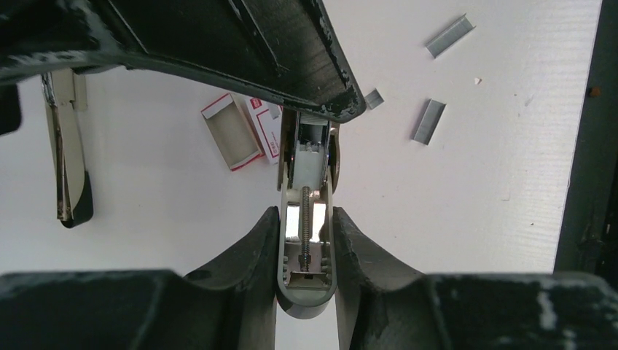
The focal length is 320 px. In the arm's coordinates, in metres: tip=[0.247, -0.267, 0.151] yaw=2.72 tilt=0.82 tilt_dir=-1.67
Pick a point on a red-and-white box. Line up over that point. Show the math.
Red-and-white box: pixel (264, 112)
Spot straight below the gripper: (358, 179)
Error right in the image ~ -0.084 m
Error up in the image ~ 0.060 m
Image right, in the arm's axes = (cos(yaw), sin(yaw)) = (cos(2.72), sin(2.72)) = (-0.912, 0.409)
Image up, in the arm's axes = (-sin(yaw), cos(yaw)) = (-0.409, -0.912)
Move = error right * image right + error up * image up = -0.084 * (-0.912, 0.409) + 0.060 * (-0.409, -0.912) = (0.052, -0.089) m
Goal = tip + move = (0.247, -0.267) + (0.052, -0.089) = (0.299, -0.356) m
Length of the move = sqrt(0.052**2 + (-0.089)**2) = 0.103 m
Lined up before moving (within 0.02 m)? 0.103 >= 0.02, so no
